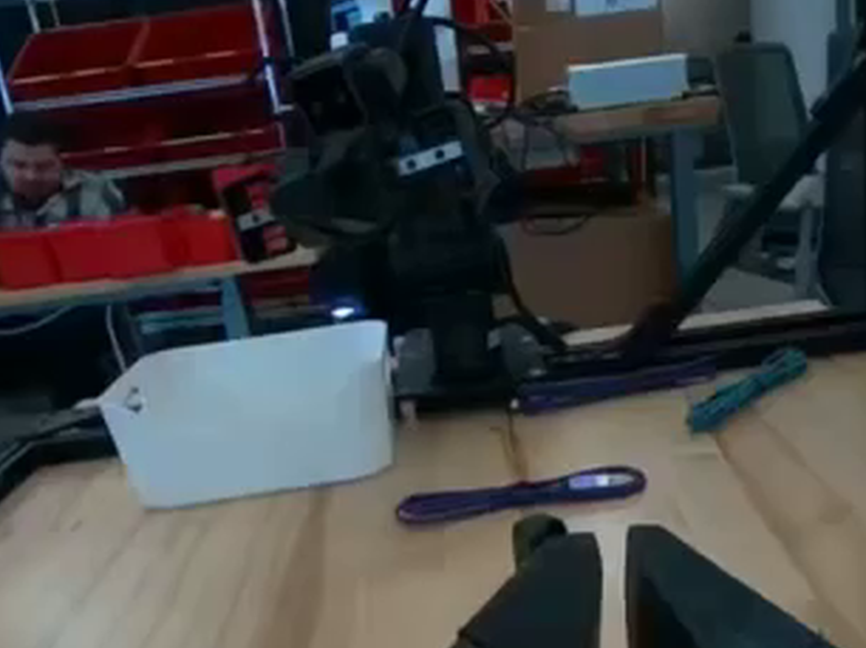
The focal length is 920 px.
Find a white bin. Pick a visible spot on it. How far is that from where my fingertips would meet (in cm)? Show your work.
Where the fingertips would meet: at (626, 577), depth ≈ 11.0 cm
White bin: at (273, 437), depth ≈ 61.7 cm
Forward = object depth - fingertip depth = 61.7 - 11.0 = 50.7 cm
Right of the fingertips ≈ -19.1 cm
Down from the fingertips ≈ -0.5 cm
Total distance = sqrt(forward^2 + right^2 + down^2) = sqrt(50.7^2 + (-19.1)^2 + (-0.5)^2) = 54.2 cm
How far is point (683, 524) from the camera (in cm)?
52.5
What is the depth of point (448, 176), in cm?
67.9
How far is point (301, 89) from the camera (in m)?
0.556
